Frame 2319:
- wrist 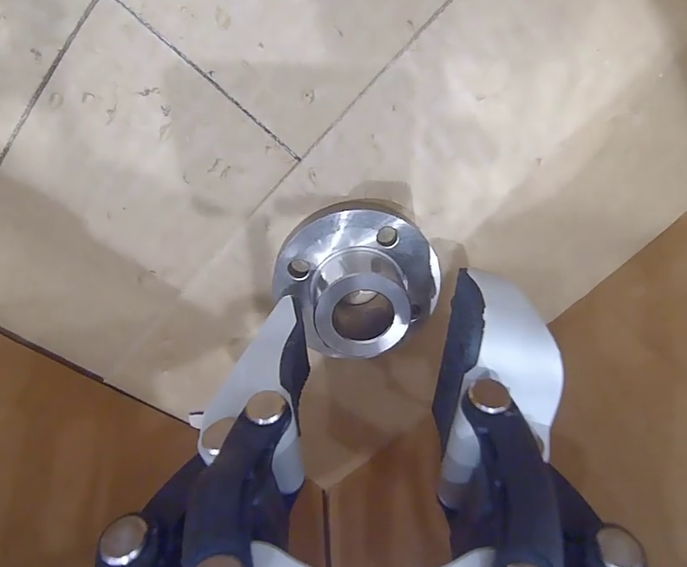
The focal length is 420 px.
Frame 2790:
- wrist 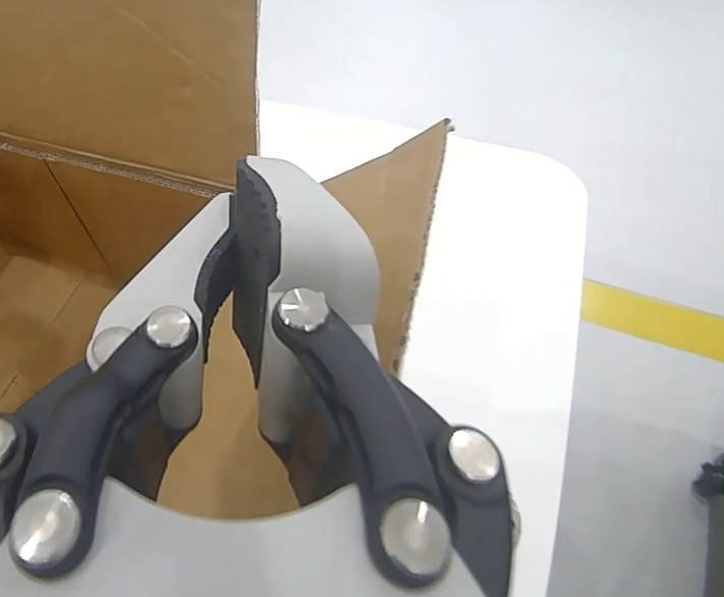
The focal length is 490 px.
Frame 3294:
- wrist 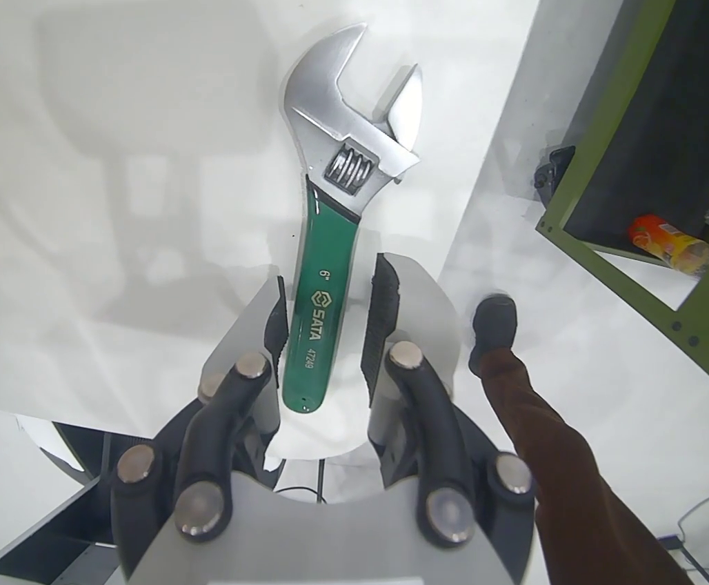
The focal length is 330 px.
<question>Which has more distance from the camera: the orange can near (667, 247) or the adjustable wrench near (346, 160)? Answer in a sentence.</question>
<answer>Comparing the adjustable wrench near (346, 160) with the orange can near (667, 247), the object at greater depth is the orange can.</answer>
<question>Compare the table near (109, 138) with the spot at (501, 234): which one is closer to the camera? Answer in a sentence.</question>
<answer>Between the table near (109, 138) and the spot at (501, 234), the lens is nearest to the table near (109, 138).</answer>
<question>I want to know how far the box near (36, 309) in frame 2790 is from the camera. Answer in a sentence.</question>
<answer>The box near (36, 309) in frame 2790 appears at a camera distance of 0.382 m.</answer>
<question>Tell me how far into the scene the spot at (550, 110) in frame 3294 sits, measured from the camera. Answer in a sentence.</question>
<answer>The spot at (550, 110) in frame 3294 sits 0.636 m from the camera.</answer>
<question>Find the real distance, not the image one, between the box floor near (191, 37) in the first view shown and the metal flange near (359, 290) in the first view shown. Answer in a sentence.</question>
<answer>From the box floor near (191, 37) in the first view shown to the metal flange near (359, 290) in the first view shown it is 0.082 m.</answer>
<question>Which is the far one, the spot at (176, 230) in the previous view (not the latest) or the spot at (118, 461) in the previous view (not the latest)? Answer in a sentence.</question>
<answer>In terms of distance to the camera, between the spot at (176, 230) in the previous view (not the latest) and the spot at (118, 461) in the previous view (not the latest) the larger belongs to the spot at (176, 230) in the previous view (not the latest).</answer>
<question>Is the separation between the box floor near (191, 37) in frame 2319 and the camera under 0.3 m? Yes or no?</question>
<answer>yes</answer>
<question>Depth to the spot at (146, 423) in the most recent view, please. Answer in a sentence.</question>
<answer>The camera's distance to the spot at (146, 423) in the most recent view comes out to 0.181 m.</answer>
